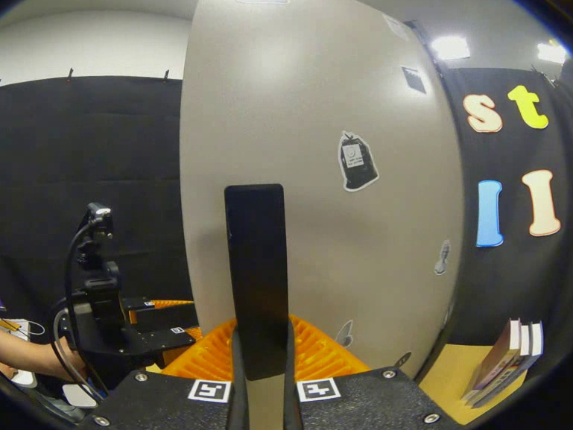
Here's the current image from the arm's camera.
Operator: How far does the black door handle located at column 255, row 271 lie from the point of view of this shot?
Robot: Roughly 10.8 cm from the viewpoint.
Operator: How far does the spot at column 266, row 146 lie from the point of view of this shot?
Robot: Roughly 13.4 cm from the viewpoint.
Operator: How far does the spot at column 203, row 270 lie from the point of view of this shot?
Robot: Roughly 11.9 cm from the viewpoint.
Operator: How far does the spot at column 302, row 144 lie from the point of view of this shot?
Robot: Roughly 14.4 cm from the viewpoint.
Operator: How far does the spot at column 226, row 337 lie from the point of view of this shot?
Robot: Roughly 10.7 cm from the viewpoint.
